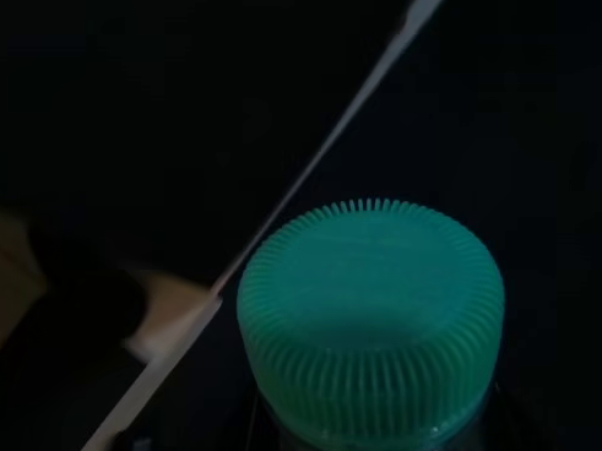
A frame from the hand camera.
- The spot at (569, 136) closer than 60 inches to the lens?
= Yes.
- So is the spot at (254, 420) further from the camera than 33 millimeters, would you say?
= Yes.
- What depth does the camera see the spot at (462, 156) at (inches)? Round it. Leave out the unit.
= 24
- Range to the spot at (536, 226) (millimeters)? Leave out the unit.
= 583
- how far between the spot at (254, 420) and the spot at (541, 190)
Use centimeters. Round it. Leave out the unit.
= 60
